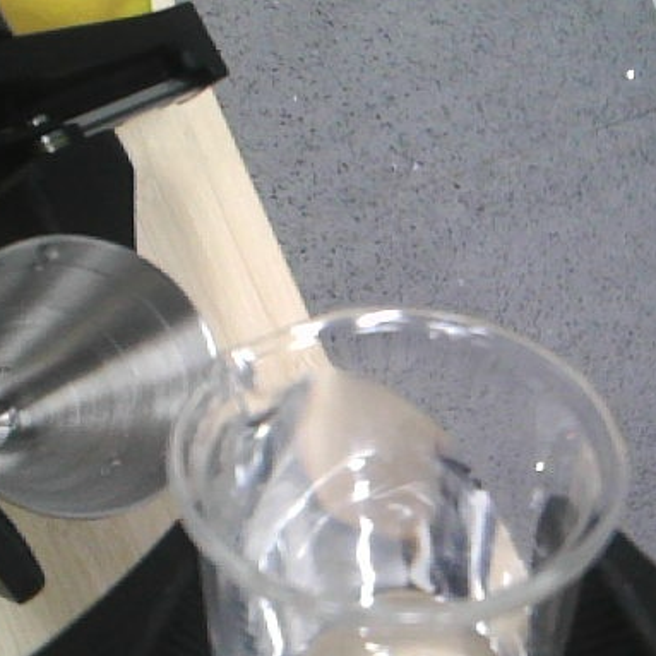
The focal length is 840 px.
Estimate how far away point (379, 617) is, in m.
0.090
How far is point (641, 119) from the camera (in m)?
0.498
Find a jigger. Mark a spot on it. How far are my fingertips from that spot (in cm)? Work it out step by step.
Where the fingertips would meet: pixel (400, 564), depth ~ 11.7 cm
Jigger: pixel (67, 353), depth ~ 14.9 cm
Forward = object depth - fingertip depth = 14.9 - 11.7 = 3.2 cm
Right of the fingertips ~ -5.9 cm
Down from the fingertips ~ -2.9 cm
Total distance = sqrt(forward**2 + right**2 + down**2) = sqrt(3.2**2 + (-5.9)**2 + (-2.9)**2) = 7.3 cm
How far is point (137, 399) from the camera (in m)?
0.151
